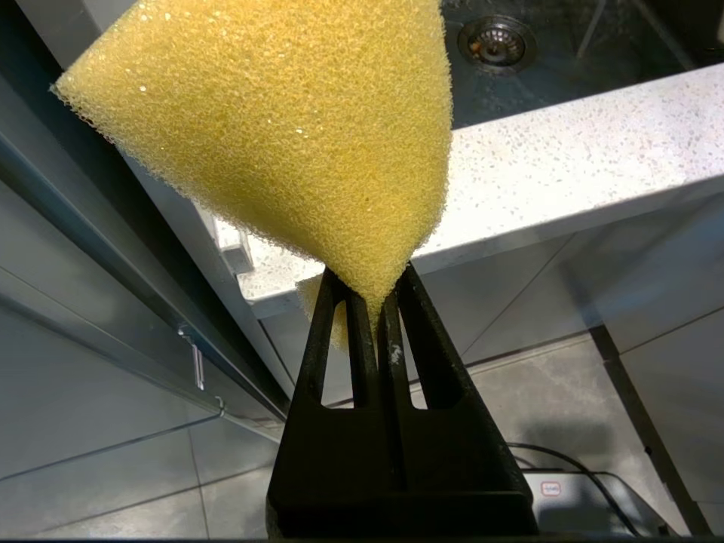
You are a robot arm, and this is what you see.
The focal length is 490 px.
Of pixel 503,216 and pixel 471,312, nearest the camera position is pixel 503,216.
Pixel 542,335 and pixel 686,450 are 34.2 cm apart.
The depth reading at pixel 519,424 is 107.4 cm.
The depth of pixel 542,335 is 99.9 cm.
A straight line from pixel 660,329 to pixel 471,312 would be 51.5 cm long.
